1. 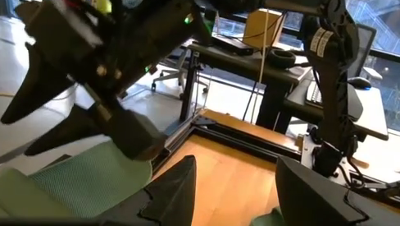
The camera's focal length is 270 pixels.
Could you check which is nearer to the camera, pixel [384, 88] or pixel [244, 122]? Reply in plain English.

I'd say pixel [244, 122].

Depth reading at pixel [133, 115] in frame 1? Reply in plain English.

Close to 23.7cm.

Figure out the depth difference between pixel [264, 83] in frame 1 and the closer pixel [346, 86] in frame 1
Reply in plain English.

My estimate is 46.7cm.

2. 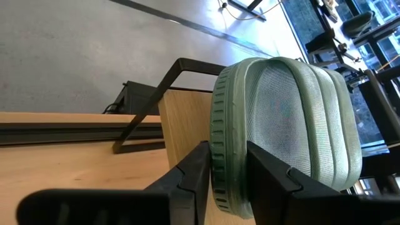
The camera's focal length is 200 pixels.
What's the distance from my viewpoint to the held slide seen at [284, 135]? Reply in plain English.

About 13.1cm from the camera.

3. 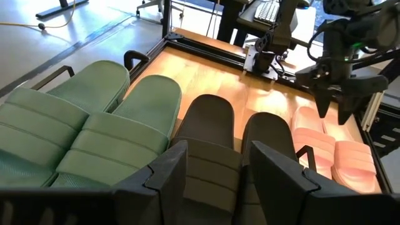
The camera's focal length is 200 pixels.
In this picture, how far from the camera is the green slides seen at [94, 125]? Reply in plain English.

20.3cm.

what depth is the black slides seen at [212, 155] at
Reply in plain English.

Roughly 21.7cm from the viewpoint.

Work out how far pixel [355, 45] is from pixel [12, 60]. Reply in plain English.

Best guess: 233.5cm.

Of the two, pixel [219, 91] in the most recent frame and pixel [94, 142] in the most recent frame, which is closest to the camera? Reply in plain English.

It looks like pixel [94, 142] in the most recent frame is nearer.

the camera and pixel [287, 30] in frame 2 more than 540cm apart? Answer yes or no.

no

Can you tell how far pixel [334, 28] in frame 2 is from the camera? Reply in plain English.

The depth is 184.3cm.

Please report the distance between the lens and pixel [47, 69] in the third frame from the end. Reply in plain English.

26.2cm from the camera.

